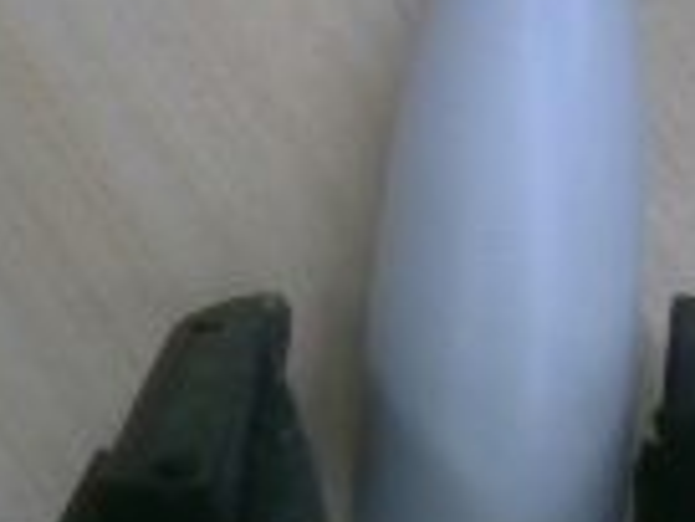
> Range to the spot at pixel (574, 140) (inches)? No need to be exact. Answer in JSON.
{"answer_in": 3}
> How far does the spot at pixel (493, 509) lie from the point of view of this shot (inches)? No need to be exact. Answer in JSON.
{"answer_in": 3}
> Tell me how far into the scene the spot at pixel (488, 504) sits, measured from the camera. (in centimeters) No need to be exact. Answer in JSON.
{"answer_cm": 9}
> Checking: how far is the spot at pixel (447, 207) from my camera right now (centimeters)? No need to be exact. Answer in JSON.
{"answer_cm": 9}
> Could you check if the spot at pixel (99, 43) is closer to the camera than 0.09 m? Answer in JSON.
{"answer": false}
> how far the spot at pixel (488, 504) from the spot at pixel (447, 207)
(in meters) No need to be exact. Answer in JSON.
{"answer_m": 0.02}
